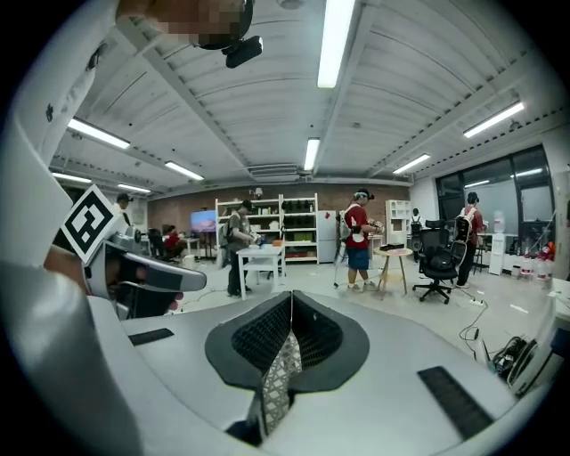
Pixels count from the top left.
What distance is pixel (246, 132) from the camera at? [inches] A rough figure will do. Roughly 85 inches.
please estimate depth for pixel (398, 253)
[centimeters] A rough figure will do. Roughly 155 centimeters.
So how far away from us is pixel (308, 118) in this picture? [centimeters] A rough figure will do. Roughly 188 centimeters.
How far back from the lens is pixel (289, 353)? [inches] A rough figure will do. Roughly 16 inches.
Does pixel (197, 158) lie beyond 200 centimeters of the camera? Yep.
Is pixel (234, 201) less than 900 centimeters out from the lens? Yep.
